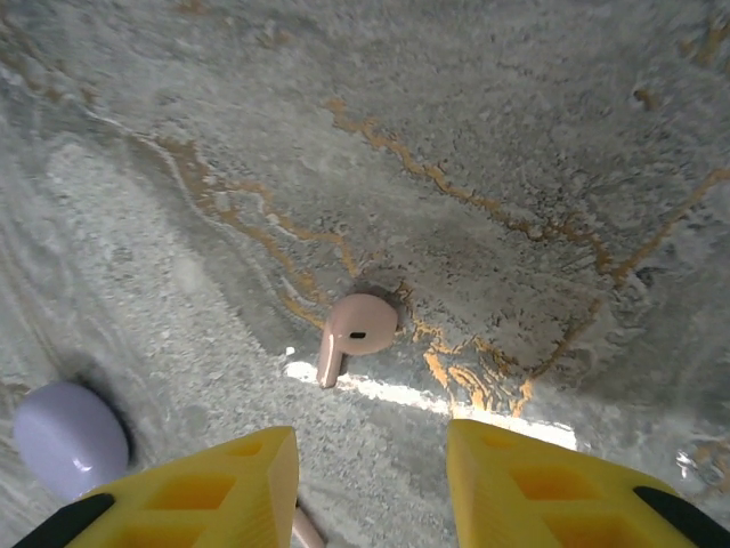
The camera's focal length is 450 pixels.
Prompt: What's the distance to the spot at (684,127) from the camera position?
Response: 3.1 in, roughly.

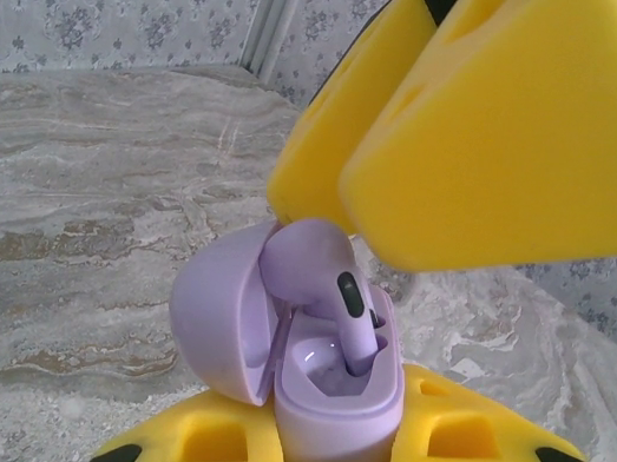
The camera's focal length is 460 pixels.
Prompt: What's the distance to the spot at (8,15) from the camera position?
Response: 18.1 in, roughly.

